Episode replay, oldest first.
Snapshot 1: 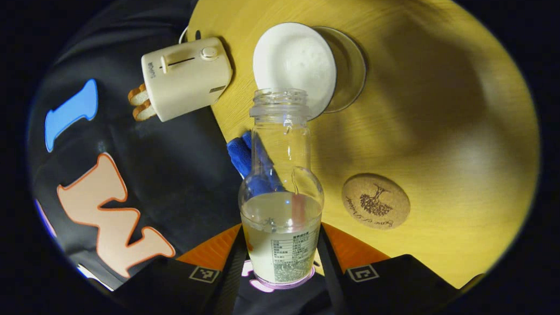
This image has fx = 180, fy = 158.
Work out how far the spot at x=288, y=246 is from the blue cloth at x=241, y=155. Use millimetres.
218 millimetres.
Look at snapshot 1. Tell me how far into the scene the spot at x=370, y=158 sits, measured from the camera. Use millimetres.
155 millimetres.
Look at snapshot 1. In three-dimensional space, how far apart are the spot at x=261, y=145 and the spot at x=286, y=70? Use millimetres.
88 millimetres.
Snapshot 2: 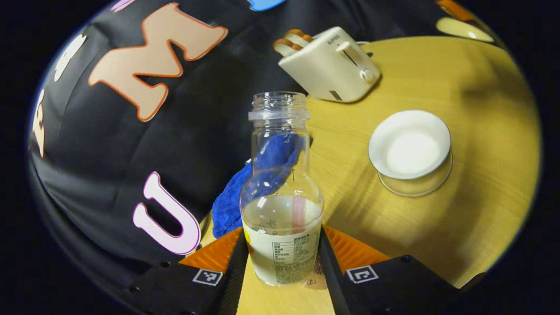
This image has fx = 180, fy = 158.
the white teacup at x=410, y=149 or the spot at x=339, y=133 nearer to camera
The white teacup at x=410, y=149.
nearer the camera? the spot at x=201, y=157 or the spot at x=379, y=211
The spot at x=379, y=211.
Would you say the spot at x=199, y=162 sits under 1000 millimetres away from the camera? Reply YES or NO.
YES.
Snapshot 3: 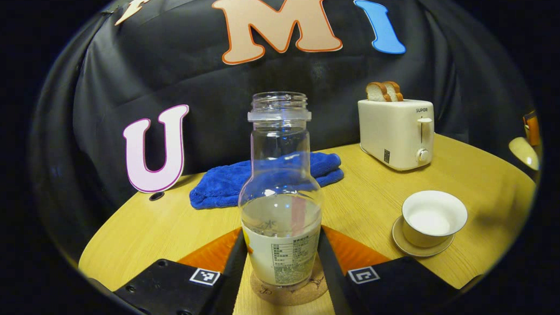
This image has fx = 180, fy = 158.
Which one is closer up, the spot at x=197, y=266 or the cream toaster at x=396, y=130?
The spot at x=197, y=266.
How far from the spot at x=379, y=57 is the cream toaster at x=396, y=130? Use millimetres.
313 millimetres.
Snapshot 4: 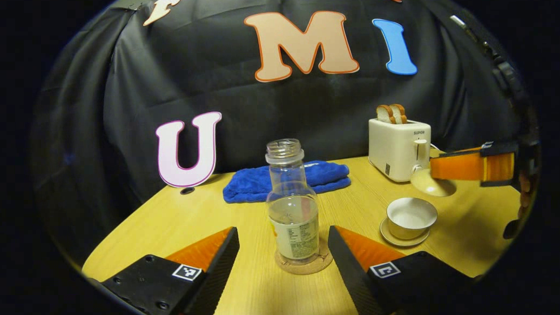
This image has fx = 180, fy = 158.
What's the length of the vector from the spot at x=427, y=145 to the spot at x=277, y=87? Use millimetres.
474 millimetres.
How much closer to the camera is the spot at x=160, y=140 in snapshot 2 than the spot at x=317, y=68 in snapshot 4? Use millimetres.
73 millimetres.
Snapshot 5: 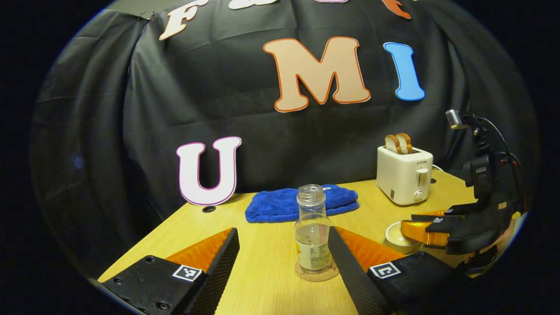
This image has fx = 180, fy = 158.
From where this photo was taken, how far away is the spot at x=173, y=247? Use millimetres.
320 millimetres.
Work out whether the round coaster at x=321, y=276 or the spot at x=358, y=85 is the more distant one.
The spot at x=358, y=85.
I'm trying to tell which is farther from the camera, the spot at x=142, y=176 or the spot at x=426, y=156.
The spot at x=142, y=176.
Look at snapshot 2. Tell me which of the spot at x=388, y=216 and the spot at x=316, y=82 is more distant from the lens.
The spot at x=316, y=82.
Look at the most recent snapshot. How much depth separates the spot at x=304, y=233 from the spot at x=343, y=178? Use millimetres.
407 millimetres.
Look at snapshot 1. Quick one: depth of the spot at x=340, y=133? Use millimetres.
172 millimetres.
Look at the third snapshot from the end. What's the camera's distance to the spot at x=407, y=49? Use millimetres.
345 millimetres.
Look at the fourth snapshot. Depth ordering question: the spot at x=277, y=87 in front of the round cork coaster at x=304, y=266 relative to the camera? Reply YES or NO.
NO.
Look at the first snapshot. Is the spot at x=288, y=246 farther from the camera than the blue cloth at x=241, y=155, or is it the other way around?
The blue cloth at x=241, y=155.
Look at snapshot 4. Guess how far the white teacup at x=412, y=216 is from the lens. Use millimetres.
191 millimetres.
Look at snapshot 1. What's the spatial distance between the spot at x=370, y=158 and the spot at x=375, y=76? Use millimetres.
88 millimetres.
